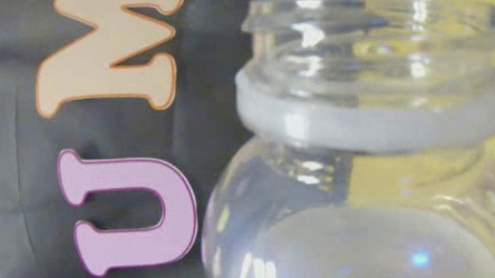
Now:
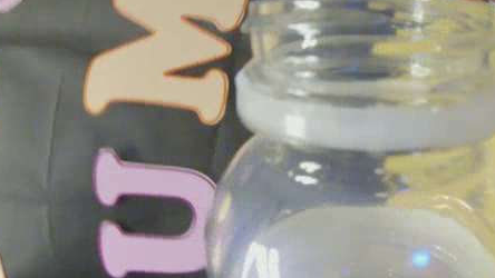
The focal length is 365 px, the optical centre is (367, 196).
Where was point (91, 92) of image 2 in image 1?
[43, 96]
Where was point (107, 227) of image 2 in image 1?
[81, 227]
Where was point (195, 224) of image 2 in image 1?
[166, 213]
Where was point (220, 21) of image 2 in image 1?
[161, 5]
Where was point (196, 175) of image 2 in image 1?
[158, 163]
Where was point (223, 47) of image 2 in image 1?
[167, 30]
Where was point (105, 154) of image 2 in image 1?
[66, 154]
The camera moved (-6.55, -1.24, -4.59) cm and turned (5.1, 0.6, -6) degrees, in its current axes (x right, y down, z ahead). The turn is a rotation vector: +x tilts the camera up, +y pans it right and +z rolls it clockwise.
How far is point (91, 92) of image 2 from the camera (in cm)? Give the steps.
In image 1: (43, 96)
Lens distortion: too large to triangulate
Estimated depth ~ 53.7 cm
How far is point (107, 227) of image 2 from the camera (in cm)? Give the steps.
In image 1: (81, 227)
Lens distortion: too large to triangulate
Estimated depth ~ 62.1 cm
